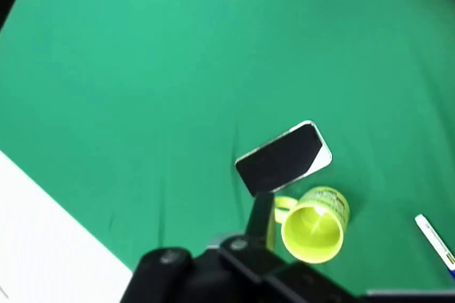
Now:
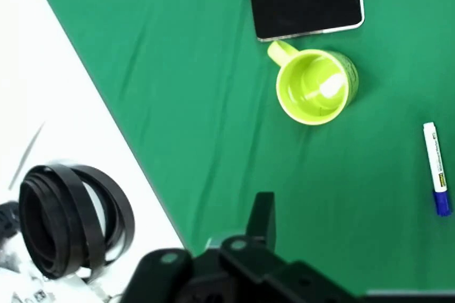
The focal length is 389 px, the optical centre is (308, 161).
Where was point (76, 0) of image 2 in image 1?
[101, 219]
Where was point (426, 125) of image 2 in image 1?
[417, 219]
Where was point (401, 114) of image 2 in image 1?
[393, 216]
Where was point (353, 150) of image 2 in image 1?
[367, 258]
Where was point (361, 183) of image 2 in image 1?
[386, 283]
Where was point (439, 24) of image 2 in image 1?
[391, 138]
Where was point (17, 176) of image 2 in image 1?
out of view
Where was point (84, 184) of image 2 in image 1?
out of view
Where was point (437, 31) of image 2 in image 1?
[392, 144]
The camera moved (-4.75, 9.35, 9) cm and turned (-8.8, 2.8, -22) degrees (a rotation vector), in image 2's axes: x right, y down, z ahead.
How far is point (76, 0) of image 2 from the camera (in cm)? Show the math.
In image 1: (101, 219)
Lens distortion: small
Corrected for the turn = (101, 219) rotated by (8.8, -2.8, 22) degrees = (80, 73)
Disparity in y = 73 - 0 = 73 px
Pixels from centre = 73 - 161 = -88 px
Depth = (focal length * move down - pixels from centre * move ahead) / disparity = (389 * 9.35 - (-88) * 9) / 73 = (3637.15 - (-792)) / 73 = 4429.15 / 73 = 60.7 cm
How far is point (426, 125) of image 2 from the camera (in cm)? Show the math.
In image 1: (417, 219)
Lens distortion: small
Corrected for the turn = (417, 219) rotated by (8.8, -2.8, 22) degrees = (378, 192)
Disparity in y = 192 - 125 = 67 px
Pixels from centre = 192 - 161 = 31 px
Depth = (focal length * move down - pixels from centre * move ahead) / disparity = (389 * 9.35 - 31 * 9) / 67 = (3637.15 - 279) / 67 = 3358.15 / 67 = 50.1 cm
